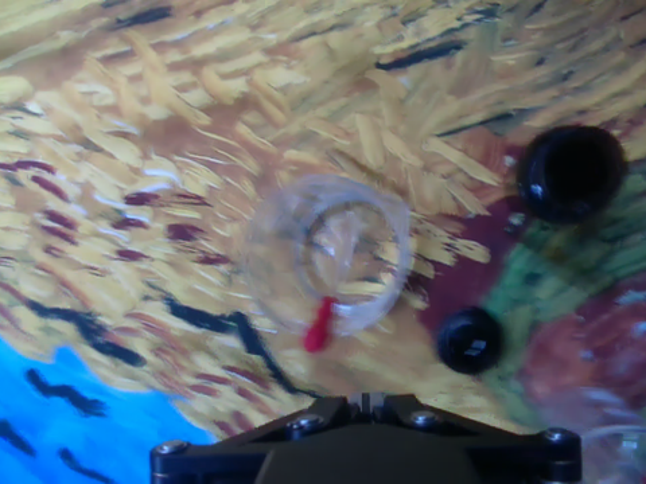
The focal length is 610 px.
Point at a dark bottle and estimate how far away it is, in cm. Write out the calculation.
Position in the image: (571, 168)
Edges: (517, 175), (625, 175)
Size in pixels = 625 - 517 = 108 px
True size ~ 5.6 cm
Distance from the camera = focal length * true size / size in pixels = 610 * 5.6 / 108 = 31.6 cm
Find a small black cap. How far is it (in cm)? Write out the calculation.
Position in the image: (470, 334)
Edges: (469, 308), (469, 373)
Size in pixels = 373 - 308 = 65 px
True size ~ 4.1 cm
Distance from the camera = focal length * true size / size in pixels = 610 * 4.1 / 65 = 38.5 cm
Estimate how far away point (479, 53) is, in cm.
40.7
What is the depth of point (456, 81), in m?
0.41
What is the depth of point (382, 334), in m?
0.41
